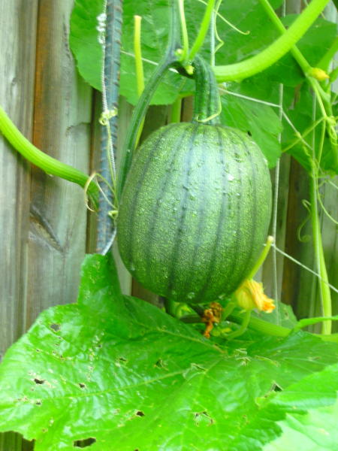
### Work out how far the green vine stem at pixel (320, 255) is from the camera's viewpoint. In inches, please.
43.7

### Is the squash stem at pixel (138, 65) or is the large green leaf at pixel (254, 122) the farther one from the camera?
large green leaf

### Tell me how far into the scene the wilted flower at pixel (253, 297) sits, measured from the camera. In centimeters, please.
81.0

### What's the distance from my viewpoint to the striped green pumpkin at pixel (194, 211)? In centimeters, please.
72.3

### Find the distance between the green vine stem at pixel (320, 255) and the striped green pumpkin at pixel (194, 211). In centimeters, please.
43.9

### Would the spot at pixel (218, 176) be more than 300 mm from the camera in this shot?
yes

